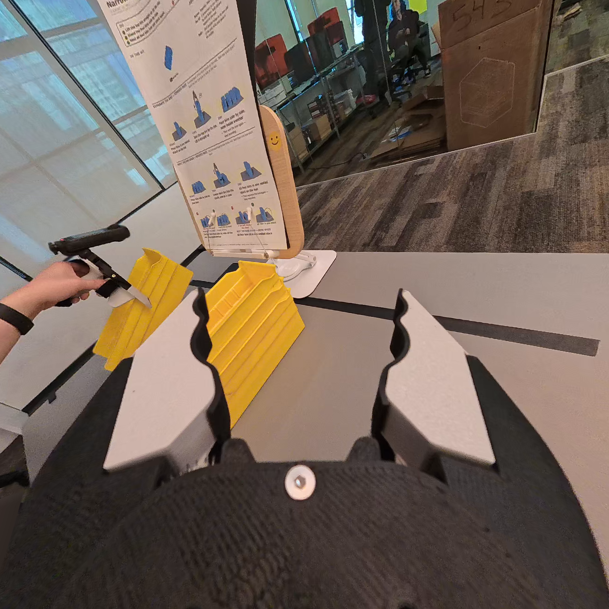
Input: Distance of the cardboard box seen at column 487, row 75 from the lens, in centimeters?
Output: 181.1 centimetres.
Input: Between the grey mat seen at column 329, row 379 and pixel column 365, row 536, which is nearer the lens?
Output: Pixel column 365, row 536.
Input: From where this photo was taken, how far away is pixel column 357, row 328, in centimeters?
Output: 45.4 centimetres.
